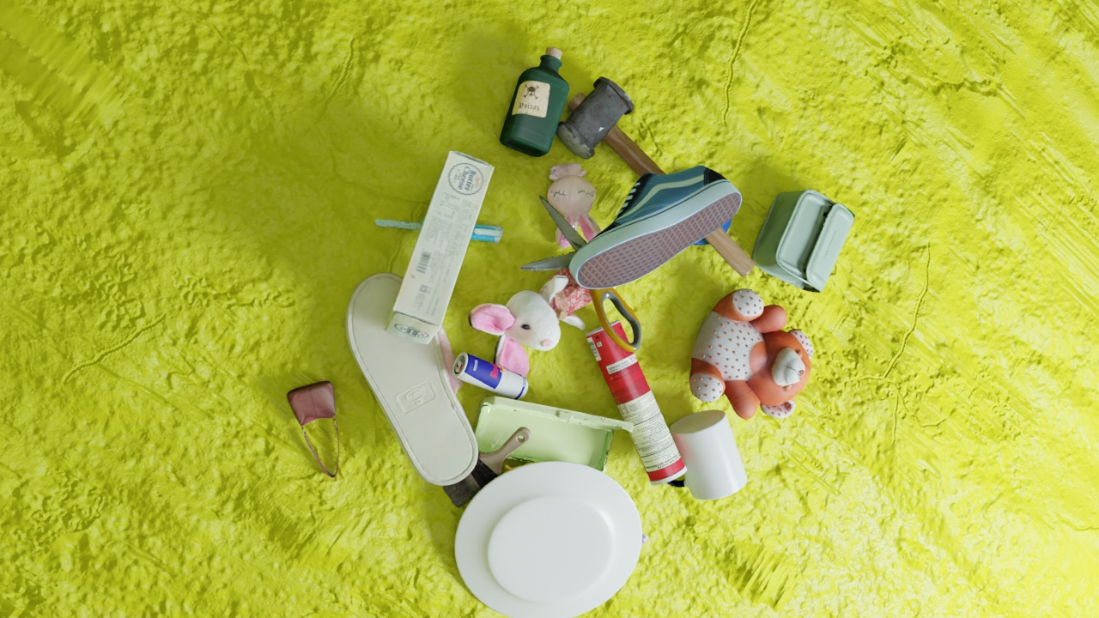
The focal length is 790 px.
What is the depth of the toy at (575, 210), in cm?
101.8
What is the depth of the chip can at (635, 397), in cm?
103.2
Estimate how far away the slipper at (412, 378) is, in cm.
97.0
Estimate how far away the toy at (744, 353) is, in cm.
107.0
